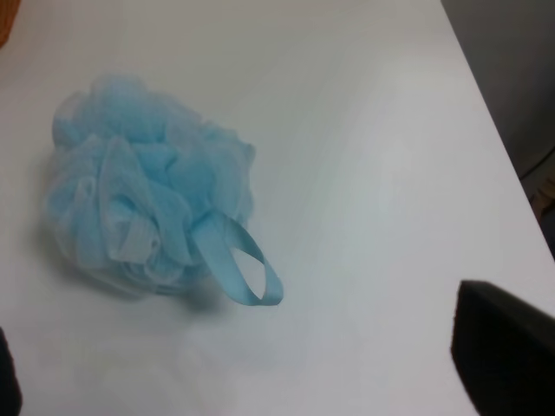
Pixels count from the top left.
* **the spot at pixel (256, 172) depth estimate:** 38.0 cm.
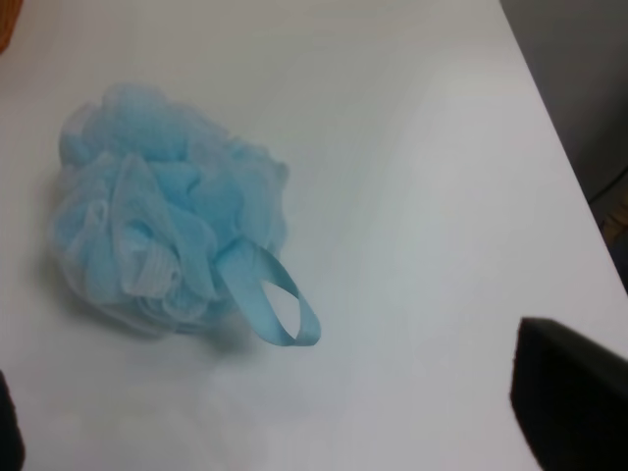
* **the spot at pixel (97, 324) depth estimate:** 28.5 cm.
